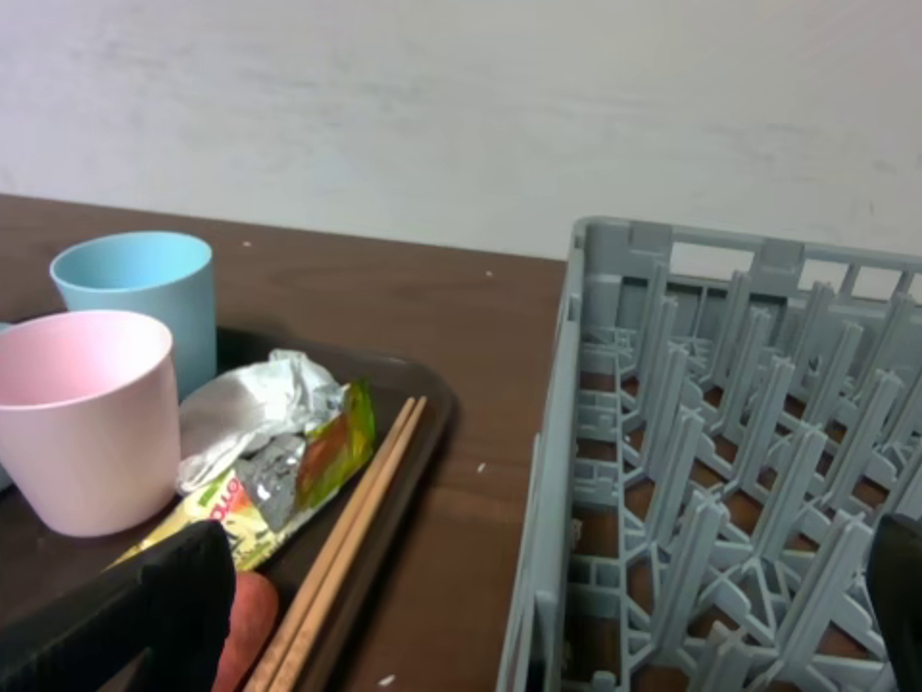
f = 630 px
[request] Which side edge of the image, left or right, would the pinkish-white plastic cup @ (62, 373) reach first if pushed sideways along the shortest route out?
[reply] Left.
[request] Measuring x from the photo's centre, increasing to the right, is the pinkish-white plastic cup @ (62, 373)'s horizontal error positive or negative?
[reply] Negative.
[request] Would a person facing the camera need to reach to their left to get the light-blue cup @ (139, 271)?
[reply] No.
[request] Starting from the centre of the picture, which direction leads toward the light-blue cup @ (139, 271), right or left?
[reply] Left.
